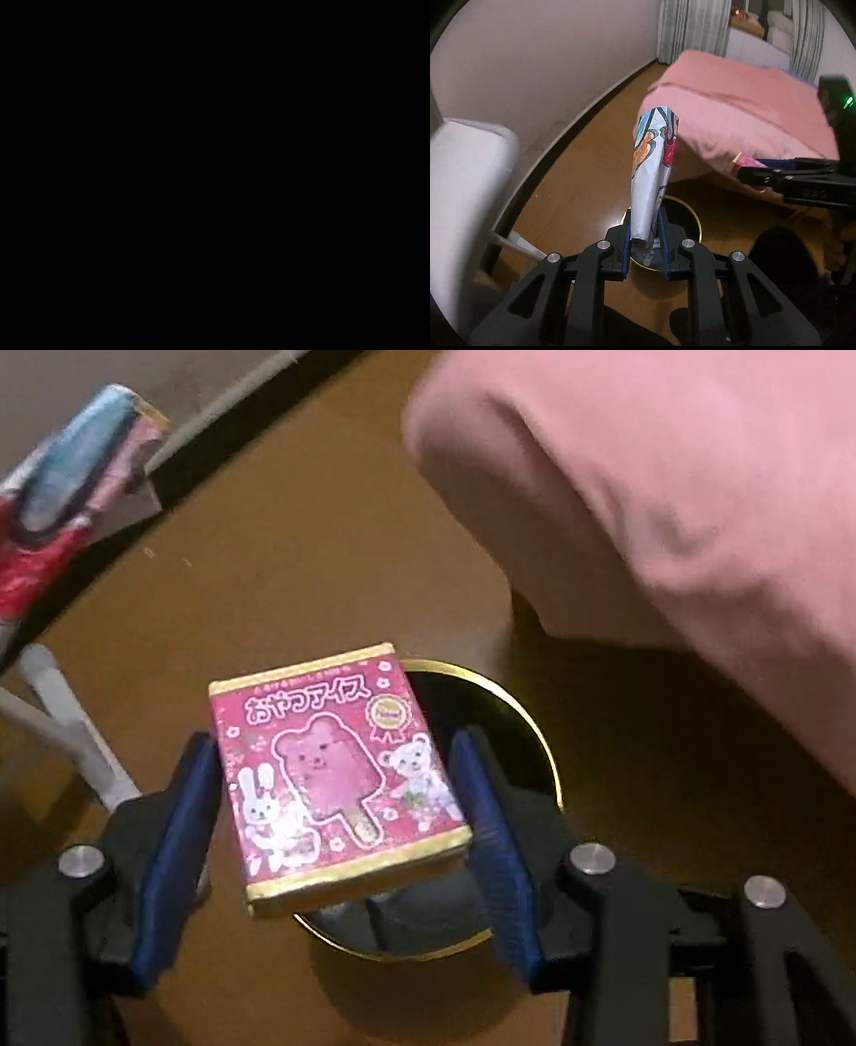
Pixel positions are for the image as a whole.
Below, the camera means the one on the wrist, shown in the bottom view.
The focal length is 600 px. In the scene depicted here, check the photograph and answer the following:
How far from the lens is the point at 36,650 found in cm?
77.5

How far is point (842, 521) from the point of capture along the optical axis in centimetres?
27.2

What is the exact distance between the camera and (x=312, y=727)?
4.17 inches

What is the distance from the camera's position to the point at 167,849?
0.080 m

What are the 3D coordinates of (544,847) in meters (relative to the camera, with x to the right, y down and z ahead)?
(0.018, 0.022, 0.086)

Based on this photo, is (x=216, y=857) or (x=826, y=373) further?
(x=216, y=857)

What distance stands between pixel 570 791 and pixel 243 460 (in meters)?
0.728

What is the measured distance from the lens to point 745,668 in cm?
32.6

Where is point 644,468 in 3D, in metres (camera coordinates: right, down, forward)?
(0.126, -0.123, 0.305)

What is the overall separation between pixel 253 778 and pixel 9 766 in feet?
2.302

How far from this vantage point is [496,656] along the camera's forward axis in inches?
28.47

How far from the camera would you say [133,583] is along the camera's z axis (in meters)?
0.830

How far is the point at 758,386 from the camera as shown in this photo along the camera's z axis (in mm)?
326

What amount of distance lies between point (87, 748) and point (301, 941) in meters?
0.357

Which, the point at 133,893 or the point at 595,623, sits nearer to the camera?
the point at 133,893

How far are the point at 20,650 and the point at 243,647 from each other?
0.402 m

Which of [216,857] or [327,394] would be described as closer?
[216,857]
